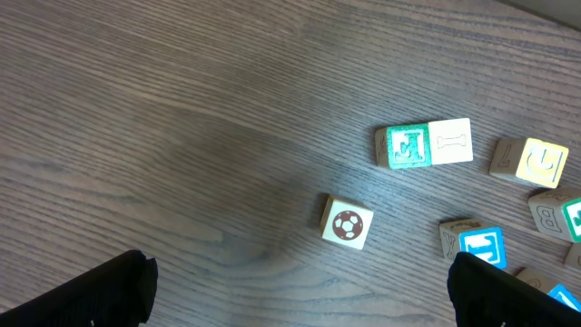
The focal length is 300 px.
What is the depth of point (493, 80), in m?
0.238
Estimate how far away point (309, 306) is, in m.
0.243
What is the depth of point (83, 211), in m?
0.244
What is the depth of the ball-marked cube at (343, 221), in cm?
21.1
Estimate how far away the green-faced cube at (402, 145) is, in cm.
21.4
